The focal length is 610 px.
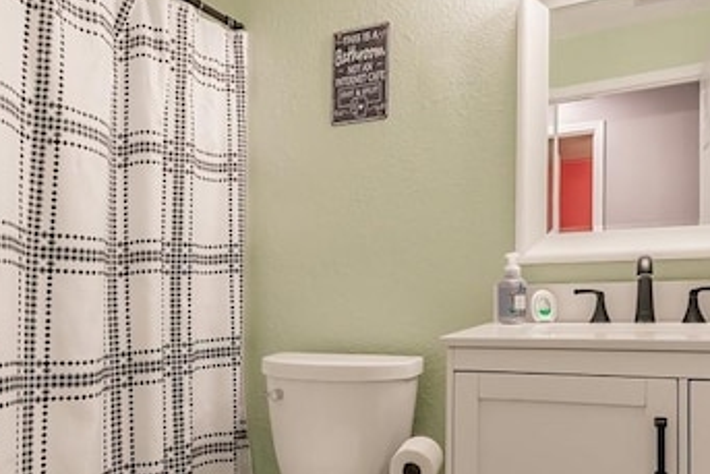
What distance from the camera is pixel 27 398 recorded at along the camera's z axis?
1.33m

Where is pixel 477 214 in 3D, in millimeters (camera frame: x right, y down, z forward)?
(353, -60, 1775)

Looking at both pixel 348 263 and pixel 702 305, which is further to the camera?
pixel 348 263

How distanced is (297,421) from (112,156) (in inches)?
33.6

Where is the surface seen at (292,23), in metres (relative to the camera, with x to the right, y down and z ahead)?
(-0.21, -0.71, 2.14)

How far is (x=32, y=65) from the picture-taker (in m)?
1.42

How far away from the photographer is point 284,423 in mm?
1686

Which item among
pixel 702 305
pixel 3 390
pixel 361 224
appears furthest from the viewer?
pixel 361 224

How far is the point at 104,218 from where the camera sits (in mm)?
1532

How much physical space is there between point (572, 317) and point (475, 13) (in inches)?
35.9

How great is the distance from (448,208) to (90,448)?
1.14 meters

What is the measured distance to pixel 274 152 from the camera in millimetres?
2130

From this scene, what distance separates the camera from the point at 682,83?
1.61 metres

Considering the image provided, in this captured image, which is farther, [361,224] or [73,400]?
[361,224]

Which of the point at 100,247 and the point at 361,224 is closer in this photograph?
the point at 100,247

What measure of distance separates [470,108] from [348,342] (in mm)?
797

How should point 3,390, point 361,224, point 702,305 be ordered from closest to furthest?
point 3,390 → point 702,305 → point 361,224

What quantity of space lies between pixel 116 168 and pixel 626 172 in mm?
1356

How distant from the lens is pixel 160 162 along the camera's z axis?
67.4 inches

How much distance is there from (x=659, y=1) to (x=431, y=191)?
2.52 feet

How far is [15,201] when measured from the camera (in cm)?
132

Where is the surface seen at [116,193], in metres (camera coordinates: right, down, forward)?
(-0.63, -0.11, 1.65)

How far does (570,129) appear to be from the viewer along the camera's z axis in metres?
1.70
